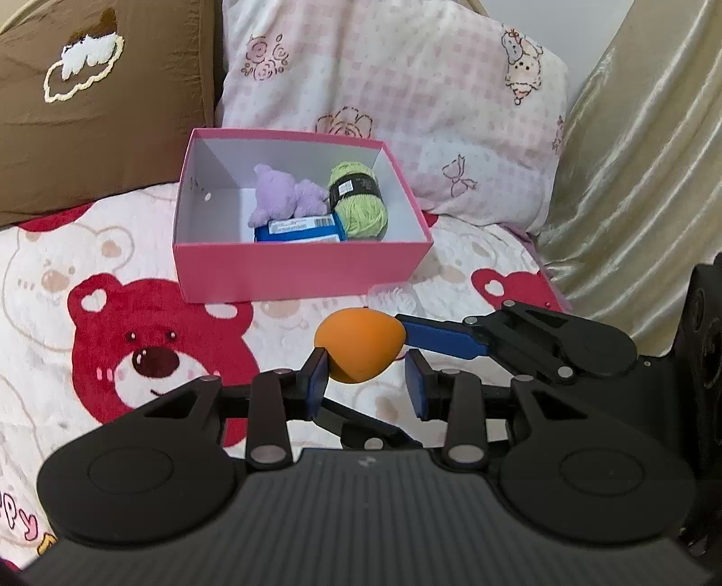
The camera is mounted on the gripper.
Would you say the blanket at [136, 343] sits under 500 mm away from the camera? yes
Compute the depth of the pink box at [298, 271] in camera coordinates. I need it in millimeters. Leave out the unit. 356
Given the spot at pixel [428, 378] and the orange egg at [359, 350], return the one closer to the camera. spot at pixel [428, 378]
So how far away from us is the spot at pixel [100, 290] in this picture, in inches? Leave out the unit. 12.4
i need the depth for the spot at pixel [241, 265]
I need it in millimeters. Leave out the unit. 319
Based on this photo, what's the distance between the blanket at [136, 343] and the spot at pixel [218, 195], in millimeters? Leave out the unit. 251
